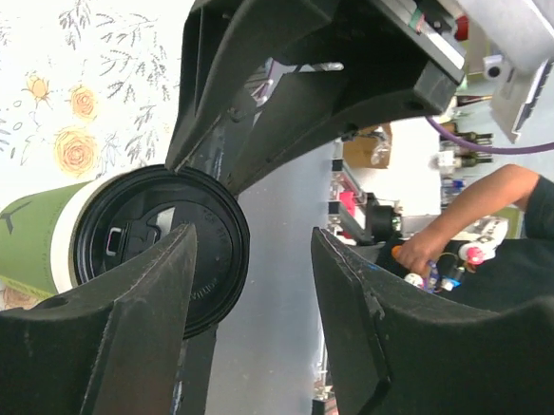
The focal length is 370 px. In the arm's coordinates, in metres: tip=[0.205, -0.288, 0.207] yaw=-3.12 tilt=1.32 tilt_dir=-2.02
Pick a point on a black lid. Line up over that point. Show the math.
Black lid: pixel (125, 219)
Where the gripper would land: (116, 237)
Gap right in the image ≈ 0.004 m
Gap up in the image ≈ 0.010 m
Image right, in the arm's axes = (cos(yaw), sin(yaw)) = (cos(-3.12), sin(-3.12)) = (-1.000, -0.022)
Image up, in the arm's axes = (-sin(yaw), cos(yaw)) = (0.022, -1.000)
Move = gap right * image right + gap up * image up = 0.004 * (-1.000, -0.022) + 0.010 * (0.022, -1.000) = (-0.004, -0.010) m
New position = tip + move = (0.205, -0.288) + (-0.004, -0.010) = (0.201, -0.298) m
Distance to move = sqrt((-0.004)^2 + (-0.010)^2) = 0.011 m
Lined up already (within 0.02 m)? 0.011 < 0.02, so yes
